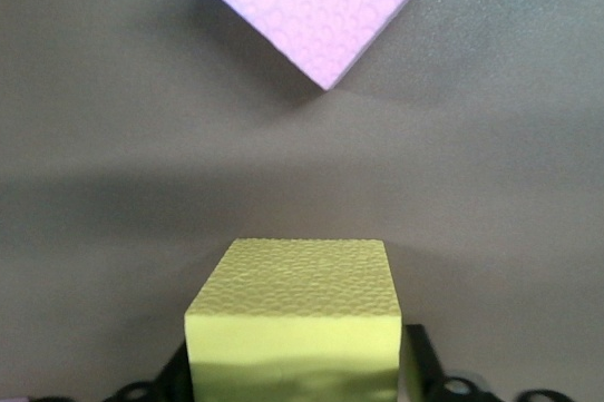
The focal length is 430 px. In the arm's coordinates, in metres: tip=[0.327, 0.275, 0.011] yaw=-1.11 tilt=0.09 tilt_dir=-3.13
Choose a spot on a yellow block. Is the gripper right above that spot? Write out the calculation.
Yellow block: at (296, 355)
Going straight down, the gripper lands at: (309, 341)
Error right in the image ≈ 0.002 m
Error up in the image ≈ 0.024 m (measured in the arm's xy plane; from this camera angle, the point appears below the landing spot)
Image right, in the arm's axes = (cos(yaw), sin(yaw)) = (cos(-1.11), sin(-1.11)) = (0.445, -0.896)
Image up, in the arm's axes = (-sin(yaw), cos(yaw)) = (0.896, 0.445)
Move = error right × image right + error up × image up = 0.002 × (0.445, -0.896) + 0.024 × (0.896, 0.445) = (0.022, 0.009) m
New position = tip + move = (0.327, 0.275) + (0.022, 0.009) = (0.349, 0.284) m
Distance to move = √(0.022² + 0.009²) = 0.024 m
Lined up (within 0.02 m)? 0.024 ≥ 0.02, so no
